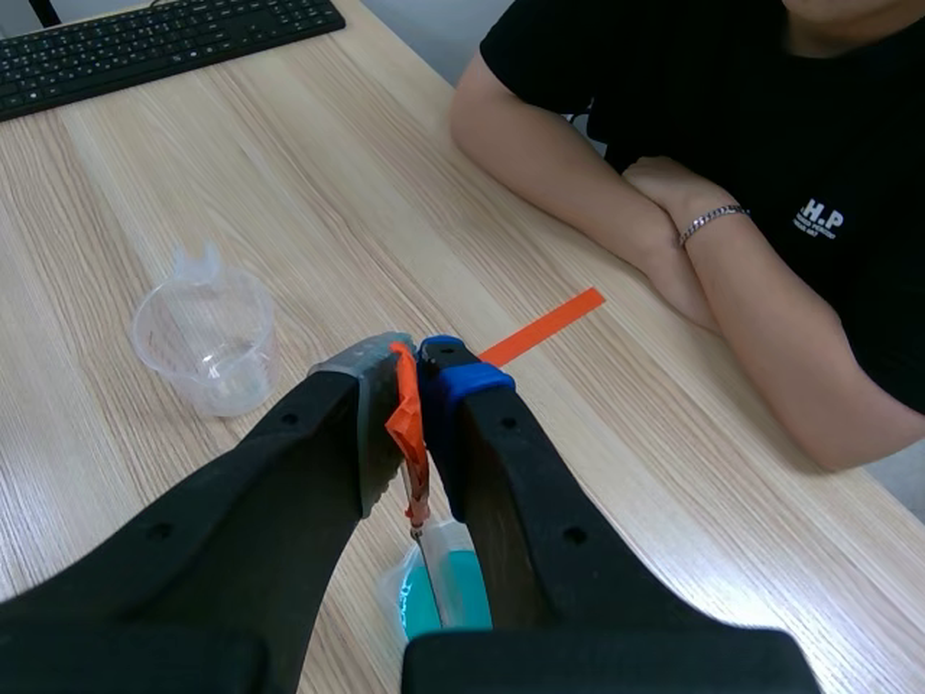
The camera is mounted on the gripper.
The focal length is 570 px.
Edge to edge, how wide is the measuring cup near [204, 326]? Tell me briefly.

Maybe 4.2 in.

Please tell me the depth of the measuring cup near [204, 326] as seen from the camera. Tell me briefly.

Maybe 18.0 in.

